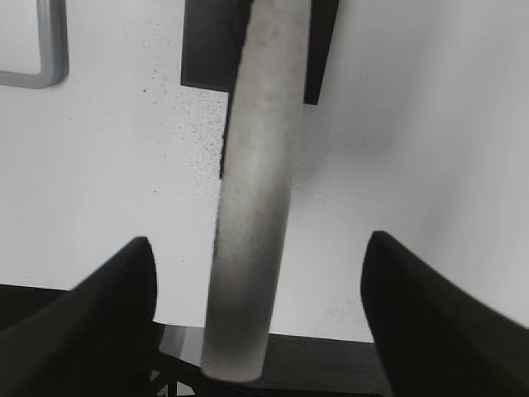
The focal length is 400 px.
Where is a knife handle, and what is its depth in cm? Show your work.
Location: (252, 190)
Edges: (221, 184), (290, 193)
Size in the image = sqrt((290 - 221)^2 + (193 - 184)^2) = 70 px
Real size ≈ 1.8 cm
Distance = focal length * real size / size in the image = 400 * 1.8 / 70 = 10.3 cm
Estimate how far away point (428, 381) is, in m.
0.081
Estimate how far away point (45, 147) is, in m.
0.245
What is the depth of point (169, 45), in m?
0.222
